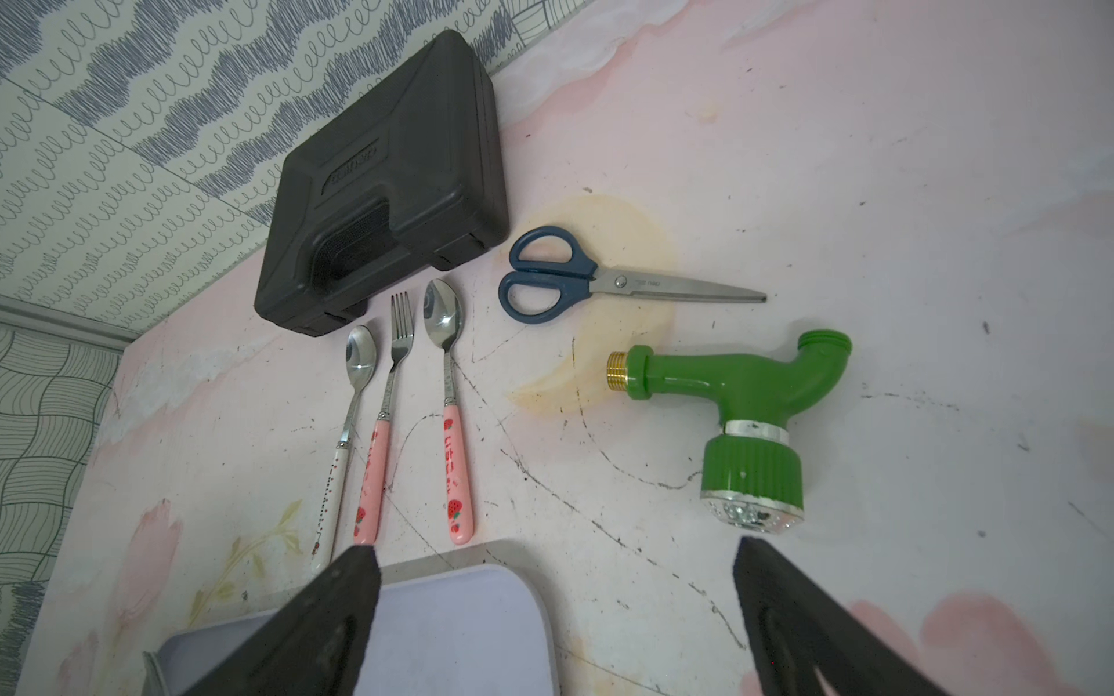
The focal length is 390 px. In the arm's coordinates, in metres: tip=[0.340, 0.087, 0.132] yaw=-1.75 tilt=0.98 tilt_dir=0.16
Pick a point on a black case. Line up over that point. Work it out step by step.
Black case: pixel (392, 189)
Spot straight below the gripper: (662, 552)
Offset right in the picture ≈ -0.156 m
Offset up in the picture ≈ 0.223 m
Picture right, in the arm's axes = (cos(yaw), sin(yaw)) = (cos(-1.75), sin(-1.75)) = (-0.178, -0.984)
Picture up, in the arm's axes = (-sin(yaw), cos(yaw)) = (0.984, -0.178)
Move = offset right * picture right + offset up * picture up = -0.156 * (-0.178, -0.984) + 0.223 * (0.984, -0.178) = (0.247, 0.114) m
New position = tip + move = (0.340, 0.087) + (0.247, 0.114) = (0.587, 0.201) m
Length of the move = sqrt(0.247^2 + 0.114^2) = 0.272 m
Lined up before the move (within 0.02 m)? 0.272 >= 0.02, so no
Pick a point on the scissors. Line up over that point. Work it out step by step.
Scissors: pixel (574, 276)
Spot straight below the gripper: (662, 552)
Offset right in the picture ≈ -0.038 m
Offset up in the picture ≈ 0.152 m
Picture right, in the arm's axes = (cos(yaw), sin(yaw)) = (cos(-1.75), sin(-1.75)) = (-0.178, -0.984)
Picture up, in the arm's axes = (-sin(yaw), cos(yaw)) = (0.984, -0.178)
Move = offset right * picture right + offset up * picture up = -0.038 * (-0.178, -0.984) + 0.152 * (0.984, -0.178) = (0.156, 0.010) m
New position = tip + move = (0.340, 0.087) + (0.156, 0.010) = (0.496, 0.097) m
Length of the move = sqrt(0.156^2 + 0.010^2) = 0.156 m
Lined up before the move (within 0.02 m)? 0.156 >= 0.02, so no
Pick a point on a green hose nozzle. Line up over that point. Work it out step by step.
Green hose nozzle: pixel (760, 390)
Spot straight below the gripper: (662, 552)
Offset right in the picture ≈ 0.055 m
Offset up in the picture ≈ 0.061 m
Picture right, in the arm's axes = (cos(yaw), sin(yaw)) = (cos(-1.75), sin(-1.75)) = (-0.178, -0.984)
Picture up, in the arm's axes = (-sin(yaw), cos(yaw)) = (0.984, -0.178)
Move = offset right * picture right + offset up * picture up = 0.055 * (-0.178, -0.984) + 0.061 * (0.984, -0.178) = (0.050, -0.065) m
New position = tip + move = (0.340, 0.087) + (0.050, -0.065) = (0.390, 0.022) m
Length of the move = sqrt(0.050^2 + (-0.065)^2) = 0.082 m
Lined up before the move (within 0.02 m)? 0.082 >= 0.02, so no
